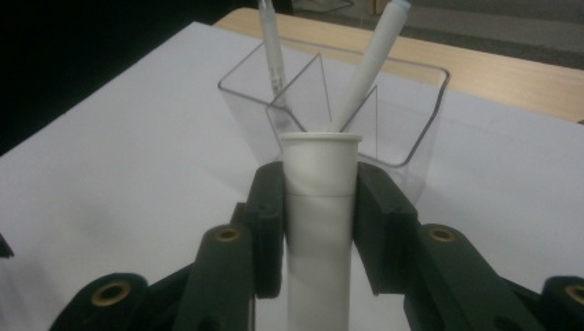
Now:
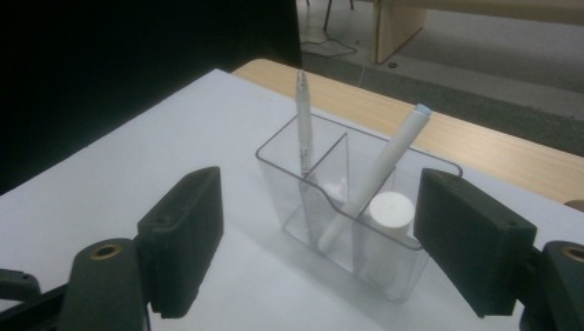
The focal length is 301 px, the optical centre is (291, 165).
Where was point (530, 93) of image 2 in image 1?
[543, 30]
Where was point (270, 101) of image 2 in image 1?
[251, 48]
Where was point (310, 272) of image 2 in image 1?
hidden
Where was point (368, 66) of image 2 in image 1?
[366, 19]
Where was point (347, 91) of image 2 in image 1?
[335, 31]
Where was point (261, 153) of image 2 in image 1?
[224, 83]
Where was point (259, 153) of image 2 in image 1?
[222, 84]
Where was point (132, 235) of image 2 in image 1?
[113, 194]
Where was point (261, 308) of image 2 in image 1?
hidden
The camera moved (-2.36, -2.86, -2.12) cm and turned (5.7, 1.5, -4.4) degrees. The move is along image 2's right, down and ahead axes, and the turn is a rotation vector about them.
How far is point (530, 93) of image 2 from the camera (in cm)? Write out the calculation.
In image 1: (543, 30)
Lens distortion: small
Without the rotation = (543, 30) rotated by (-5.7, -1.5, 4.4) degrees = (529, 85)
Shift in y = 85 - 93 = -8 px, too small to triangulate
Estimated depth: about 139.7 cm
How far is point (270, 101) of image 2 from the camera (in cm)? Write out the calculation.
In image 1: (251, 48)
Lens distortion: small
Without the rotation = (251, 48) rotated by (-5.7, -1.5, 4.4) degrees = (252, 78)
Shift in y = 78 - 101 = -23 px
Pixels from centre = 78 - 165 = -87 px
Depth = (focal length * move down - pixels from centre * move ahead) / shift = (301 * (-2.86) - (-87) * (-2.12)) / (-23) = (-860.86 - 184.44) / (-23) = -1045.3 / (-23) = 45.4 cm
